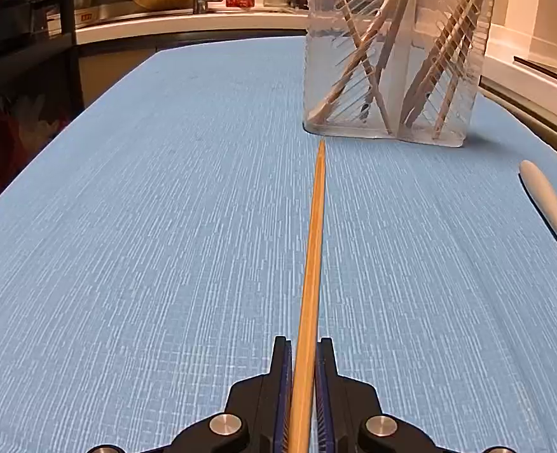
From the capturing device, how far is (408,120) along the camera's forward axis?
0.985ft

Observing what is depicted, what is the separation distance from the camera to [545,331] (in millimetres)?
136

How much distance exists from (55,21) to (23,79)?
0.185 metres

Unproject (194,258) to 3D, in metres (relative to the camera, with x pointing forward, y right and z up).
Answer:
(0.175, -0.038, -0.014)

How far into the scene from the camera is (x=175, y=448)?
0.071 metres

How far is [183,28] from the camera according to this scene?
85.0cm

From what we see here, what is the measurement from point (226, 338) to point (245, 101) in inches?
11.64

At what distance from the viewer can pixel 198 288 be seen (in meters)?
0.158

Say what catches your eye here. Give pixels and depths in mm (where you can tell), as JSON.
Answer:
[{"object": "fork", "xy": [547, 203], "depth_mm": 213}, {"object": "blue cloth", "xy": [112, 251], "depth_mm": 177}, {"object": "wooden chopstick", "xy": [313, 251], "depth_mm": 180}, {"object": "clear plastic holder", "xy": [392, 41]}]

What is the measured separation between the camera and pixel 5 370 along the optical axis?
0.115 meters

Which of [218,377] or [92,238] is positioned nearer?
[218,377]

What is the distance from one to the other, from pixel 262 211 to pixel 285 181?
0.120 ft

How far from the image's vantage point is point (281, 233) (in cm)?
19.2

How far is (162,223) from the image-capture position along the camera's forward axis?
19.8cm

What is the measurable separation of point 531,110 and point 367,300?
0.464 meters

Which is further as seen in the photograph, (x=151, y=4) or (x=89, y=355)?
(x=151, y=4)

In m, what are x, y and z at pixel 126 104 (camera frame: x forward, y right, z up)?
(0.384, -0.163, 0.132)

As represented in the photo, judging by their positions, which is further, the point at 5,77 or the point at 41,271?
the point at 5,77
